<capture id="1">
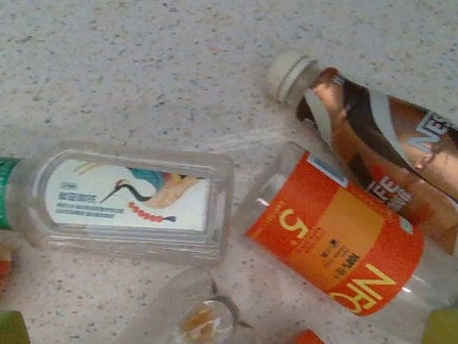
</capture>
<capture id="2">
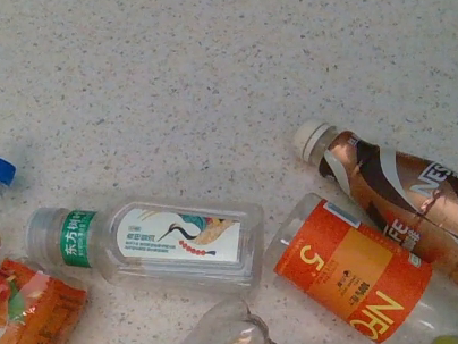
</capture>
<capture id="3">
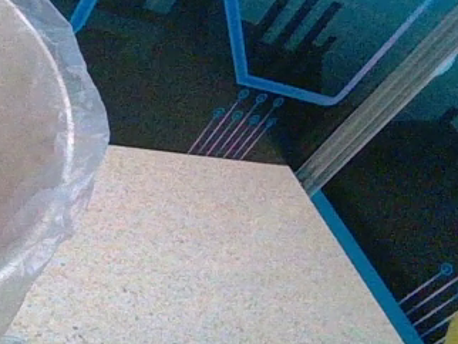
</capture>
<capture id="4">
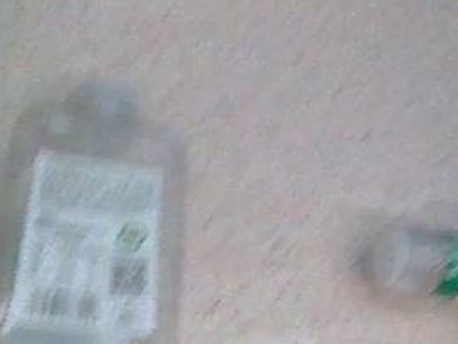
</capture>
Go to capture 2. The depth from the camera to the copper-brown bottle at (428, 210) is 10.6 inches.
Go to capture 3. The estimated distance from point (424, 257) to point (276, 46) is 15.8 inches.
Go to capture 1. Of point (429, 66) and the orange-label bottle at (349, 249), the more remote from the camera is point (429, 66).
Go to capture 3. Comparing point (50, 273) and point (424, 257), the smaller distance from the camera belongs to point (50, 273).
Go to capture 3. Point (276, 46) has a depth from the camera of 28.9 inches.
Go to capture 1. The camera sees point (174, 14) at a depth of 10.9 inches.
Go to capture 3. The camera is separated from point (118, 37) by 23.7 inches.
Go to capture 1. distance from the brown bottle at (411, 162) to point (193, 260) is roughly 4.8 inches
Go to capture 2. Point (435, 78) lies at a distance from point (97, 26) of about 11.8 inches.
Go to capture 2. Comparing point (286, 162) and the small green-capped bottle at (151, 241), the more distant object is point (286, 162).
